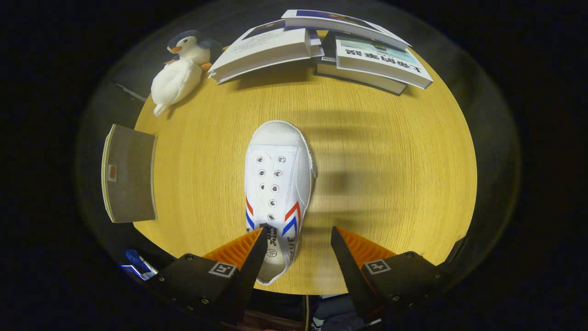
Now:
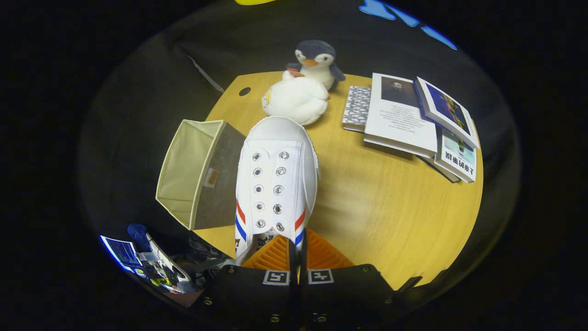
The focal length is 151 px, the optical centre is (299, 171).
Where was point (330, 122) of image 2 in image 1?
[207, 86]
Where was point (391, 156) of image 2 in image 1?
[273, 86]
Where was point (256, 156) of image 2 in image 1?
moved
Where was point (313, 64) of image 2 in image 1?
[179, 49]
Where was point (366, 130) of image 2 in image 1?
[211, 69]
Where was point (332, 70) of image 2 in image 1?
[201, 45]
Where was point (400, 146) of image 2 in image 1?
[263, 63]
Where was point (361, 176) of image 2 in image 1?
[234, 122]
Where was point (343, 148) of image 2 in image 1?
[215, 102]
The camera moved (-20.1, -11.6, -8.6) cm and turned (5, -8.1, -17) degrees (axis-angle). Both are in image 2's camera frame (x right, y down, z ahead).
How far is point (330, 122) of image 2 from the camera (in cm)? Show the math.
In image 1: (207, 86)
Lens distortion: too large to triangulate
Depth by eye ≈ 40.1 cm
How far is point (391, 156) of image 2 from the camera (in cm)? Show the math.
In image 1: (273, 86)
Lens distortion: too large to triangulate
Depth by eye ≈ 33.7 cm
